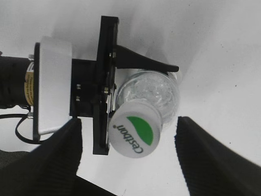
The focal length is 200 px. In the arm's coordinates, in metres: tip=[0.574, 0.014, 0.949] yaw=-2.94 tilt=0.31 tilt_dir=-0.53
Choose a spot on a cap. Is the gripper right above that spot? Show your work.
Cap: at (136, 129)
Where the gripper would land: (129, 132)
Gap right in the image ≈ 0.007 m
Gap up in the image ≈ 0.008 m
Image right, in the arm's axes = (cos(yaw), sin(yaw)) = (cos(-2.94), sin(-2.94)) = (-0.980, -0.200)
Image up, in the arm's axes = (-sin(yaw), cos(yaw)) = (0.200, -0.980)
Move = gap right * image right + gap up * image up = 0.007 * (-0.980, -0.200) + 0.008 * (0.200, -0.980) = (-0.005, -0.009) m
Target = tip + move = (0.574, 0.014) + (-0.005, -0.009) = (0.569, 0.005) m
Distance to move = sqrt((-0.005)^2 + (-0.009)^2) = 0.010 m
Lined up (within 0.02 m)? 0.010 < 0.02, so yes
